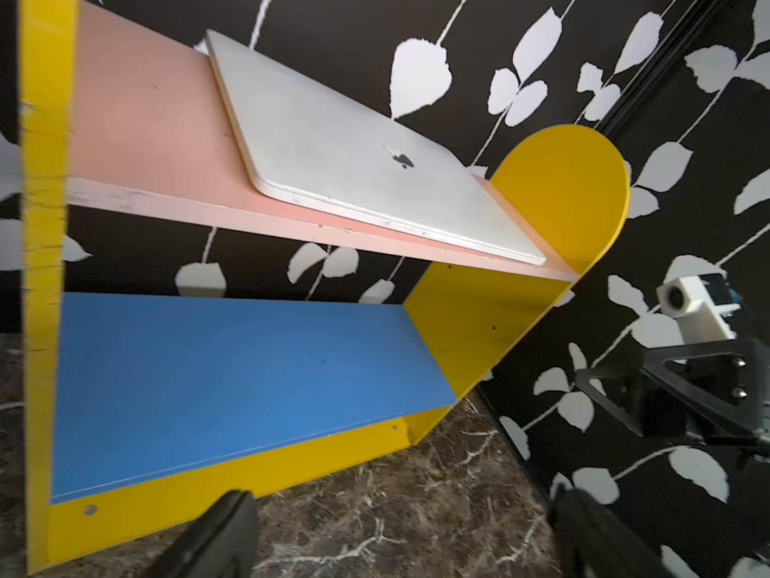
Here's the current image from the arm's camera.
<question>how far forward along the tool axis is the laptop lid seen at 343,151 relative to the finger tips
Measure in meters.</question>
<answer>0.227 meters forward.</answer>
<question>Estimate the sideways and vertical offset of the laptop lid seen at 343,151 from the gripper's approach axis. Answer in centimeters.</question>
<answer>Go 4.5 centimeters to the left and 5.6 centimeters up.</answer>
